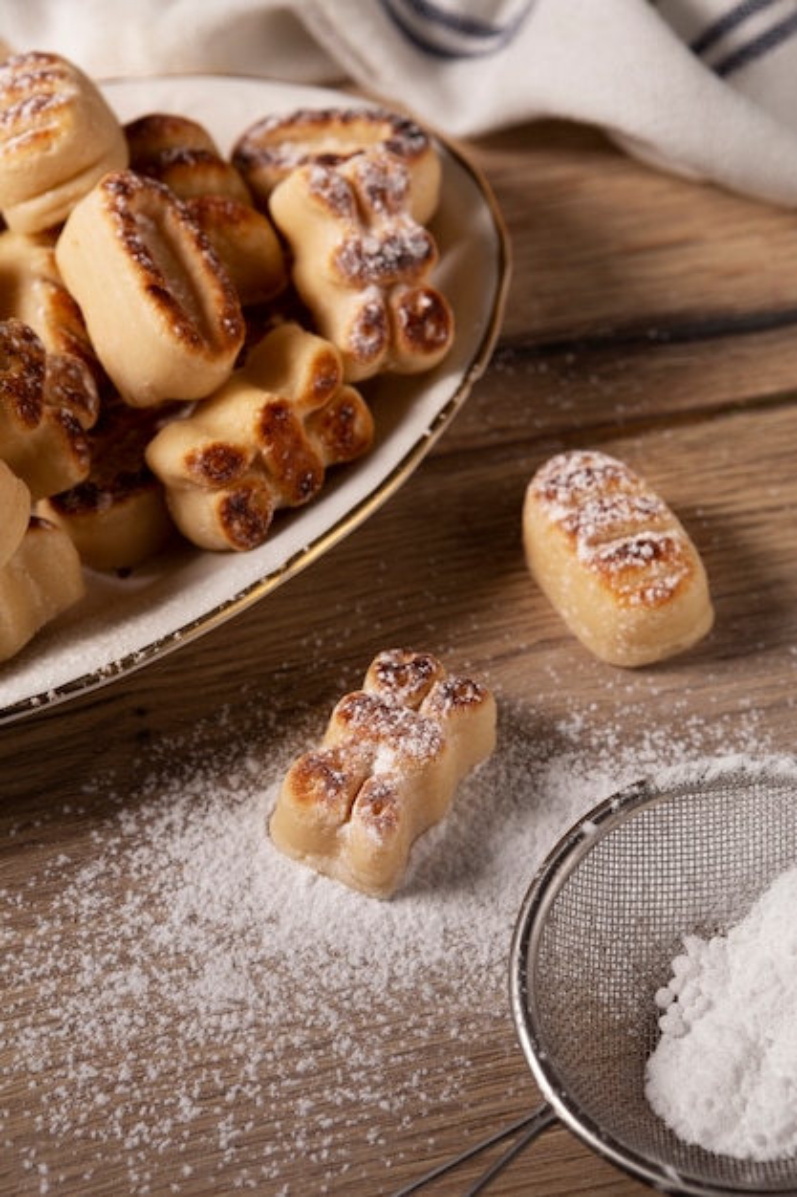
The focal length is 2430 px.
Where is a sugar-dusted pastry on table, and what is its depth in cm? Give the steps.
Position in the image: (383, 771)
Edge pixels: (310, 867), (455, 675)
Span in pixels = √((455 - 310)² + (867 - 675)²) = 241 px
Actual span ≈ 3.9 cm
Distance from the camera = focal length × actual span / span in pixels = 2430 × 3.9 / 241 = 39.3 cm
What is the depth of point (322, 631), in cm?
43.5
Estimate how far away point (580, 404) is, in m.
0.476
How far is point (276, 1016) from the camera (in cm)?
38.3
